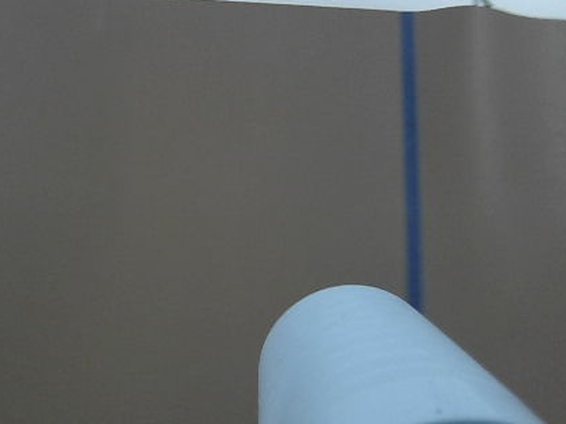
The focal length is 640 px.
Operator: i need the depth for the spot at [178, 52]
(in m)
Robot: 0.472
Operator: From the camera, how far is the spot at [200, 297] in m?
Robot: 0.421
Operator: what is distance of the spot at [64, 6] to the camera
(in m)
Robot: 0.450
Operator: For this image, is the camera closer to the spot at [3, 131] or not, when compared with the spot at [227, 103]? (Y/N)
Robot: Y.
Operator: Estimate depth: the spot at [105, 330]. (in m)
Robot: 0.394
Operator: In this picture, how far from the camera is the spot at [96, 119] in m?
Robot: 0.432
